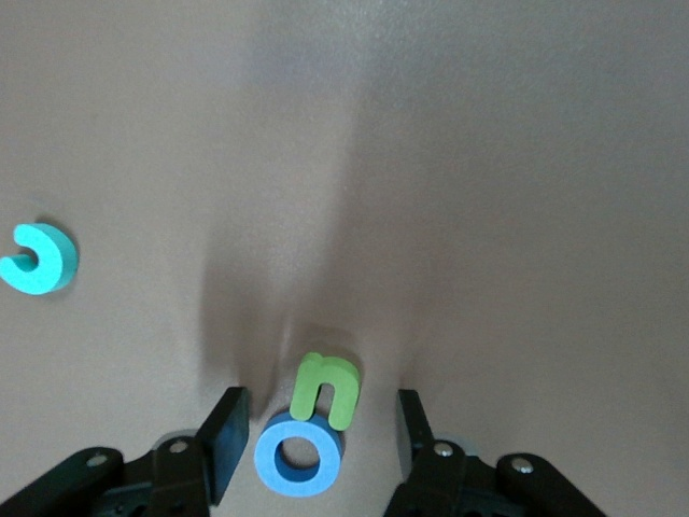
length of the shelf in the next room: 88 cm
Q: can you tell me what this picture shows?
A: a two-fingered black gripper is over a plain greyish surface with a few colourful letter-shaped pieces on it.
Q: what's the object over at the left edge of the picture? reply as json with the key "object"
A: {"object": "teal curved letter"}
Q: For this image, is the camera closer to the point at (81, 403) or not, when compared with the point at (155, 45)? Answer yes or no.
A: No
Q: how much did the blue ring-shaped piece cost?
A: i can't tell its price from a photo.
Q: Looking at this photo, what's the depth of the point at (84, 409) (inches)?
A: 6.5 inches
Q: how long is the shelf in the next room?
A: the shelf in the next room is 88 cm long.
